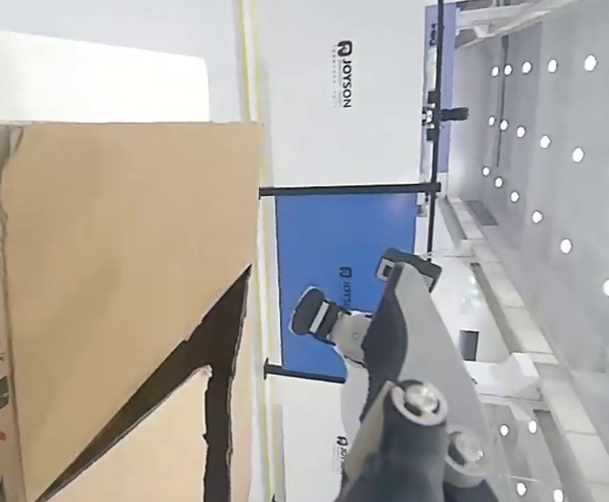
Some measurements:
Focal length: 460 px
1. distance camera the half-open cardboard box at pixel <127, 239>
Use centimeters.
16.3 cm
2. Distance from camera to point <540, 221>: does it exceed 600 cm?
Yes
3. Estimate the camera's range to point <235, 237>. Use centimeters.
31.9 cm
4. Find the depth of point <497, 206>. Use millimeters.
7389 mm
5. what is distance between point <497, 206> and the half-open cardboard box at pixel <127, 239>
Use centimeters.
775.1 cm
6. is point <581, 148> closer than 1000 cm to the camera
Yes
